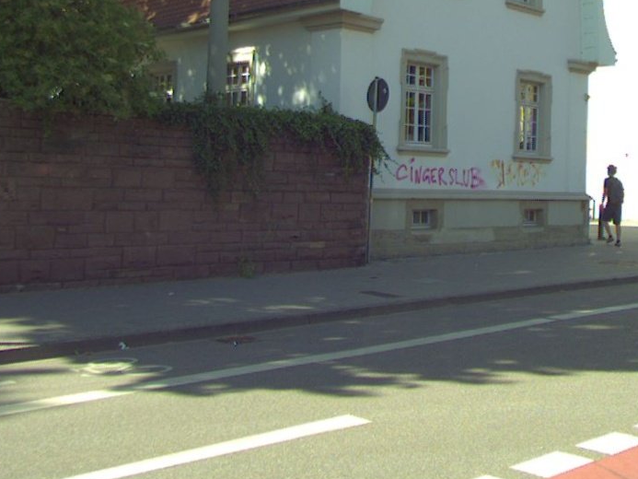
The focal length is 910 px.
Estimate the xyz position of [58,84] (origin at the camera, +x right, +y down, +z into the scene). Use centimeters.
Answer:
(-319, -182, 1101)

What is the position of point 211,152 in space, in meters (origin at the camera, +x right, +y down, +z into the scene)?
(-1.57, -1.21, 13.14)

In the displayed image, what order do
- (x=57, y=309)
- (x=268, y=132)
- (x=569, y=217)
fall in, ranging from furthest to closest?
(x=569, y=217) > (x=268, y=132) > (x=57, y=309)

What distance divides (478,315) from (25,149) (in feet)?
19.6

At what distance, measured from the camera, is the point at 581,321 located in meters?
10.9

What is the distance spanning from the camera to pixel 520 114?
66.6 feet

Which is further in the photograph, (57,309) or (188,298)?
(188,298)

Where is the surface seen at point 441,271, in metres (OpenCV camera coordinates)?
(2.01, 0.50, 15.15)

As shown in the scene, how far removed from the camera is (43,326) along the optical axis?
9.18 m

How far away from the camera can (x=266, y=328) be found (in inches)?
401

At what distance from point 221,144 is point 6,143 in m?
3.26

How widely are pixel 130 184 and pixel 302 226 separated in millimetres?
3280

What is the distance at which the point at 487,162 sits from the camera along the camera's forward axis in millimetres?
19573

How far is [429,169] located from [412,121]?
3.25 feet

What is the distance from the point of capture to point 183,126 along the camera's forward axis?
42.7ft

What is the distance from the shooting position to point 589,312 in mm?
11550

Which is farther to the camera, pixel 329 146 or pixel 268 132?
pixel 329 146

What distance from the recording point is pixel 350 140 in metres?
15.1

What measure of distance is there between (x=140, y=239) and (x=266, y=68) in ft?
20.9

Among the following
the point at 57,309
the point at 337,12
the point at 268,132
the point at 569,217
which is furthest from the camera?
the point at 569,217

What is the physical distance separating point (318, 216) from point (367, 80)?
320 centimetres

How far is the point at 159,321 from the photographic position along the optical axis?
976cm

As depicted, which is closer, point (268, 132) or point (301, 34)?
point (268, 132)
